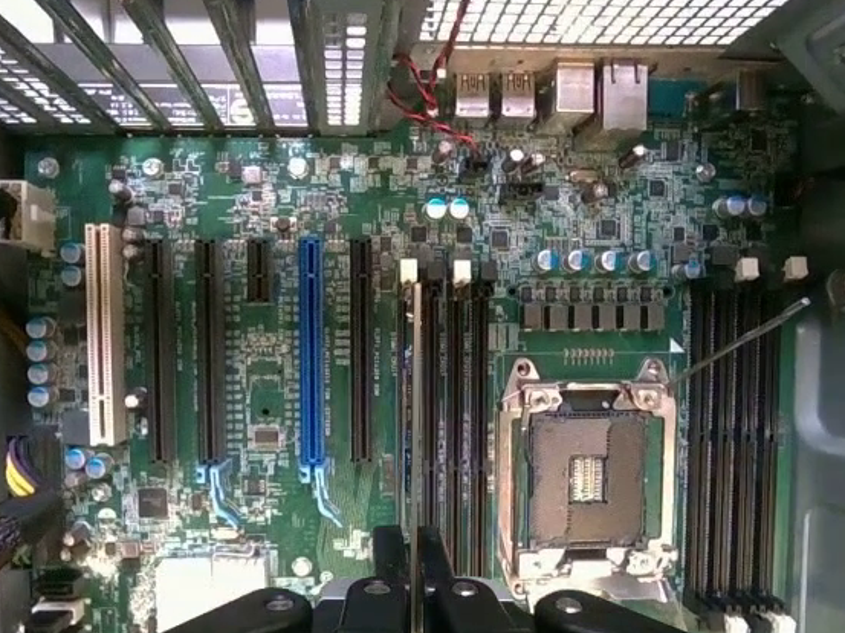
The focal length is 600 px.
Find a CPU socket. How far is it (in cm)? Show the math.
Location: (584, 479)
Endpoints: (495, 480), (674, 480)
Size in the image = 674 - 495 = 179 px
Actual size ~ 7.7 cm
Depth = focal length * actual size / size in the image = 600 * 7.7 / 179 = 25.8 cm
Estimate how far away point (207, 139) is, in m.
0.243
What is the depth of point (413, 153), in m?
0.245
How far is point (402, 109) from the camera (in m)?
0.232
